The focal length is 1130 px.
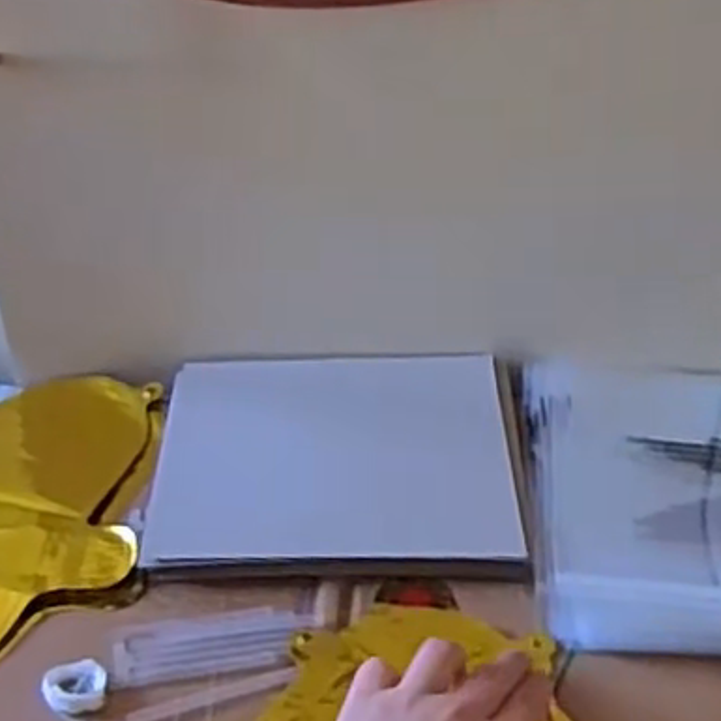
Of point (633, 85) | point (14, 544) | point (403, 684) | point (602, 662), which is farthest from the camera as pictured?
point (633, 85)

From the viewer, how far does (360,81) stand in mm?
673

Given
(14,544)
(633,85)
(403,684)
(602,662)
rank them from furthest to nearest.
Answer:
1. (633,85)
2. (14,544)
3. (602,662)
4. (403,684)

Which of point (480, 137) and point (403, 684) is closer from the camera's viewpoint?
point (403, 684)

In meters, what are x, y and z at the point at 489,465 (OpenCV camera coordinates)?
(0.073, 0.059, 0.658)

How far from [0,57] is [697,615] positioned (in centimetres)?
46.4

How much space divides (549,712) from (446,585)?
0.085 meters

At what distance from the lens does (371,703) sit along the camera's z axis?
49.4 cm

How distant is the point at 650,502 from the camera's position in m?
0.617

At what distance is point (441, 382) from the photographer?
71.0cm

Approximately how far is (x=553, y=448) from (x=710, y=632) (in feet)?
0.440

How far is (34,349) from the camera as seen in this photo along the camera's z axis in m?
0.724

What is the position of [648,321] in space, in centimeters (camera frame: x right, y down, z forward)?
(18.2, -2.6, 72.3)

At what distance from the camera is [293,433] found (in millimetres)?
674

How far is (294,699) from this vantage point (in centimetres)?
54.1

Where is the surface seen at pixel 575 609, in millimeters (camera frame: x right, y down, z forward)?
(103, 118, 564)

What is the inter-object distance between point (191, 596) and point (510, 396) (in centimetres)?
22.9

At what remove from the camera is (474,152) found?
2.290 feet

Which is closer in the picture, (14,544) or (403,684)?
(403,684)

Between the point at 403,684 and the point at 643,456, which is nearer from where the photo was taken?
the point at 403,684

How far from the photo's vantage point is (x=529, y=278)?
0.721 m

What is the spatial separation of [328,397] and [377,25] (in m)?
0.229

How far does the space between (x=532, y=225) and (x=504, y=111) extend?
7.5 centimetres
